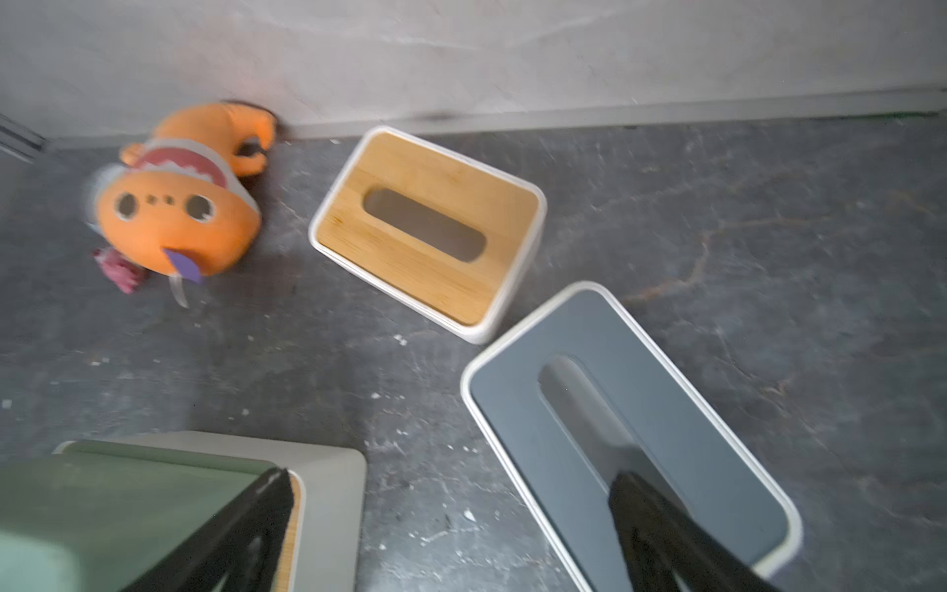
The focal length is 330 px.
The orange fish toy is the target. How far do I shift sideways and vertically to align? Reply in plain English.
Move 25.2 cm to the left and 2.2 cm up.
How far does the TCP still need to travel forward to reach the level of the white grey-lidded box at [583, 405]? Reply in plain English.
Approx. 10.4 cm.
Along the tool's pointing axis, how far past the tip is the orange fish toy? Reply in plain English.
Still 22.9 cm.
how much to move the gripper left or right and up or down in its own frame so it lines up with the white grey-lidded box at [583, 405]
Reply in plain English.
The alignment correction needed for the white grey-lidded box at [583, 405] in the gripper frame is 8.3 cm to the right and 7.0 cm down.
